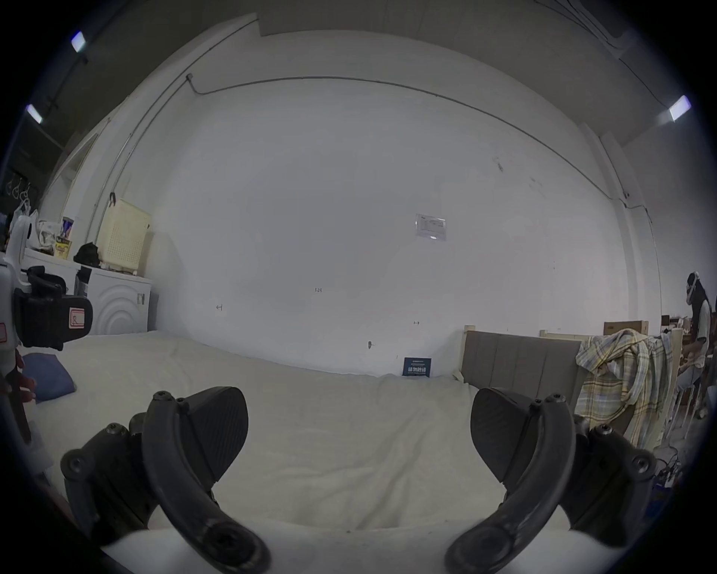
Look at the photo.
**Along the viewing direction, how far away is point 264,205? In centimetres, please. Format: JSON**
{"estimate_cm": 128.8}

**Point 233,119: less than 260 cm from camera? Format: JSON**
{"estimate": true}

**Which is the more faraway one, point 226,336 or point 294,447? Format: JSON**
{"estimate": "point 226,336"}

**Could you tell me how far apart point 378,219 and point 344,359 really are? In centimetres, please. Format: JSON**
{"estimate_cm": 89.7}

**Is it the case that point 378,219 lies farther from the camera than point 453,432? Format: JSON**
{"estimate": true}

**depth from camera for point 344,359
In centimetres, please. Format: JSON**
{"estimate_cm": 119.6}

